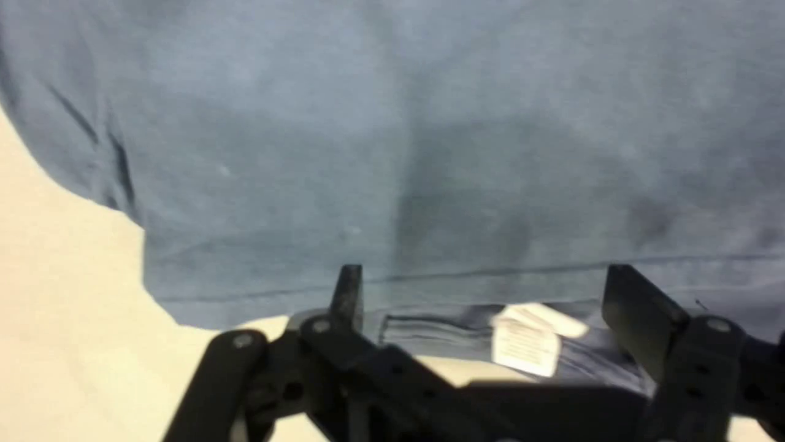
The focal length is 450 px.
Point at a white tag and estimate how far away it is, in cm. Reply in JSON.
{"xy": [526, 348], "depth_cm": 21.3}
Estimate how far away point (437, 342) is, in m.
0.222
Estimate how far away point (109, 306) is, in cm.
24.5
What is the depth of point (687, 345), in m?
0.100
